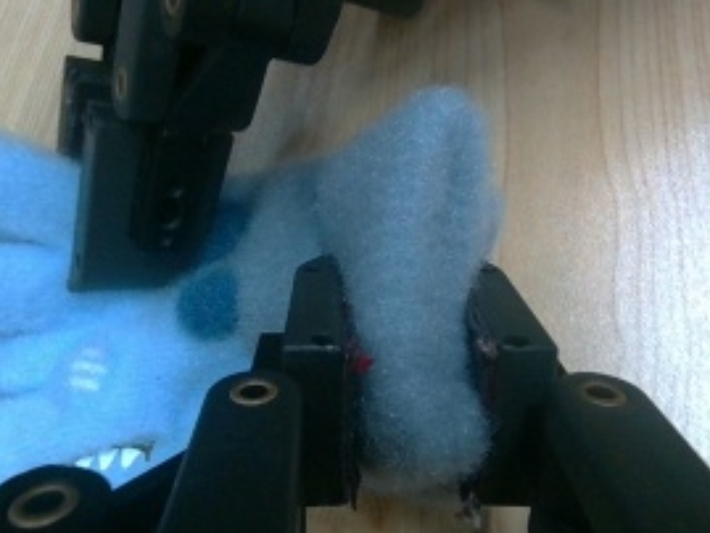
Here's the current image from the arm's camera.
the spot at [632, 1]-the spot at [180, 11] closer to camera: The spot at [180, 11]
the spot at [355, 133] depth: 5.5 inches
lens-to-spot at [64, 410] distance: 4.1 inches
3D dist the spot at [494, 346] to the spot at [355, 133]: 3.2 inches
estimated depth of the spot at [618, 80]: 5.0 inches
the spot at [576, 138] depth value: 4.9 inches
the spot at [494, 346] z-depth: 2.9 inches
